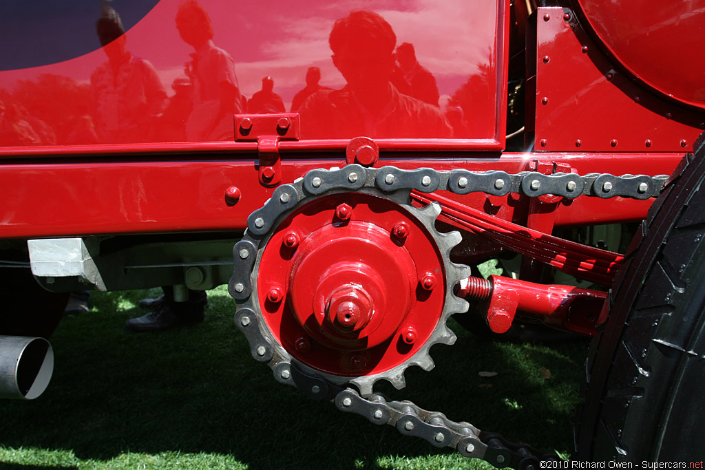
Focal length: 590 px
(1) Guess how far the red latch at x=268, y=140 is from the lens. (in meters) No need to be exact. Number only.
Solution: 0.64
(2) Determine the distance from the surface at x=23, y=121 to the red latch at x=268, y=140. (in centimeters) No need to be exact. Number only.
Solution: 26
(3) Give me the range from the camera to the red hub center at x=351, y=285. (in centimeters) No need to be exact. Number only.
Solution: 62
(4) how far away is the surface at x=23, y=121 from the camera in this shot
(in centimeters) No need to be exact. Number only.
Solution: 64
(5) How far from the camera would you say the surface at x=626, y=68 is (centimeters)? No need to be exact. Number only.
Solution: 66
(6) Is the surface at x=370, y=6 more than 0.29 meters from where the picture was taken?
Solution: Yes.
